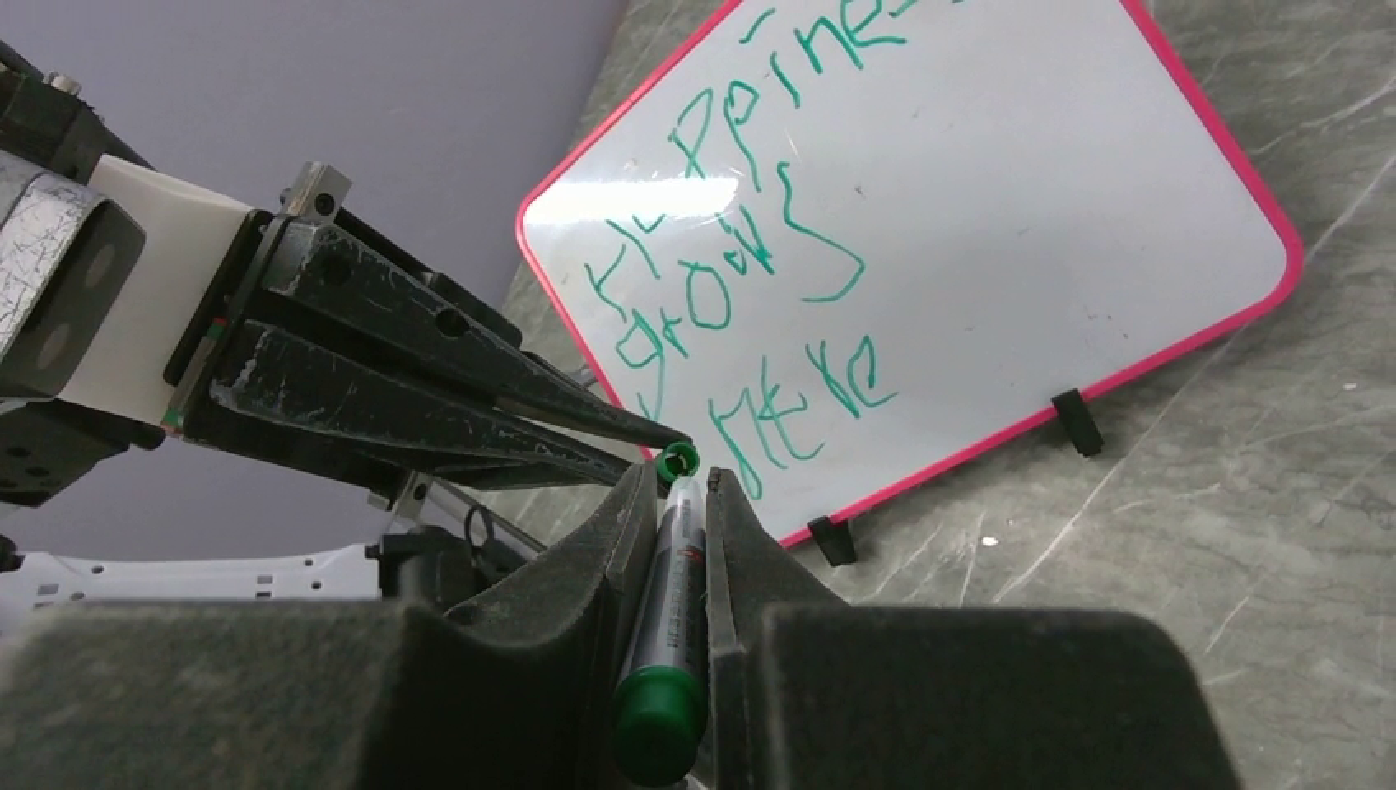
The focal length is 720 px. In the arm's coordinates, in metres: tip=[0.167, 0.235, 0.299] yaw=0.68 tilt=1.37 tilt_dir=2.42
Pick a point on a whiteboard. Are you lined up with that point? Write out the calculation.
Whiteboard: at (914, 214)
Where the gripper would land if it went straight down: (1083, 619)
Error right in the image ~ -0.015 m
Error up in the image ~ 0.192 m
Image right, in the arm's axes = (cos(yaw), sin(yaw)) = (cos(0.68), sin(0.68)) = (0.778, 0.629)
Image up, in the arm's axes = (-sin(yaw), cos(yaw)) = (-0.629, 0.778)
Move = error right * image right + error up * image up = -0.015 * (0.778, 0.629) + 0.192 * (-0.629, 0.778) = (-0.132, 0.140) m
New position = tip + move = (0.167, 0.235) + (-0.132, 0.140) = (0.035, 0.375) m
Distance to move = sqrt((-0.132)**2 + 0.140**2) = 0.192 m
Lined up (within 0.02 m)? 0.192 >= 0.02, so no
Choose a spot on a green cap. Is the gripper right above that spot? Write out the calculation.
Green cap: at (660, 706)
Where the gripper would land if it went straight down: (1083, 619)
Error right in the image ~ 0.041 m (measured parallel to the ground, though from here the point appears left of the landing spot)
Error up in the image ~ -0.045 m
Image right, in the arm's axes = (cos(yaw), sin(yaw)) = (cos(0.68), sin(0.68)) = (0.778, 0.629)
Image up, in the arm's axes = (-sin(yaw), cos(yaw)) = (-0.629, 0.778)
Move = error right * image right + error up * image up = 0.041 * (0.778, 0.629) + (-0.045) * (-0.629, 0.778) = (0.060, -0.009) m
New position = tip + move = (0.167, 0.235) + (0.060, -0.009) = (0.227, 0.226) m
Distance to move = sqrt(0.060**2 + (-0.009)**2) = 0.061 m
Lined up (within 0.02 m)? 0.061 >= 0.02, so no
